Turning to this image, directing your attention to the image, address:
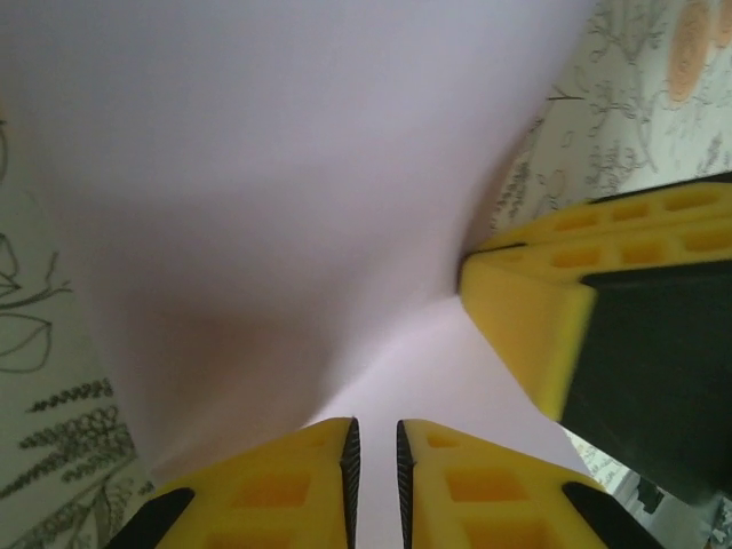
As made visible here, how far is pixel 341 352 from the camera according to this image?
0.332 ft

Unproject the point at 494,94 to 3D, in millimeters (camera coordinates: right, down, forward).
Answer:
(31, -45, 110)

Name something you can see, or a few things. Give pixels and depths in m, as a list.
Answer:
- paper (286, 172): 0.080 m

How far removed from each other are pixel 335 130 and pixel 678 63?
16.4 cm

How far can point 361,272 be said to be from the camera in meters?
0.10

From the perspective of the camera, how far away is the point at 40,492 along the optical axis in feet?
0.23

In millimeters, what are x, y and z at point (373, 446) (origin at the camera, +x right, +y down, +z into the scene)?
(1, 45, 118)

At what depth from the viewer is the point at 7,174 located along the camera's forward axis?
0.184 ft

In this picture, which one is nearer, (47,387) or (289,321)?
(47,387)

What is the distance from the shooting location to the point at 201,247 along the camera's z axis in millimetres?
74

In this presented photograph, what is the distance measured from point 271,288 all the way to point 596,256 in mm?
69

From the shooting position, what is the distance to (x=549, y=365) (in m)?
0.09

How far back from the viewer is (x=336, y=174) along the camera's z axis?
8.7cm

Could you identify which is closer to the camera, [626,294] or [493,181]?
[626,294]

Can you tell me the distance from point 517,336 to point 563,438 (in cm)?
13.2

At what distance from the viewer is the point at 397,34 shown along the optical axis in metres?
0.09

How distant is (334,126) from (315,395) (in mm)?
57

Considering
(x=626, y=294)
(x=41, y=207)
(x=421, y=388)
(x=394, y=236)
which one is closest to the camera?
(x=41, y=207)
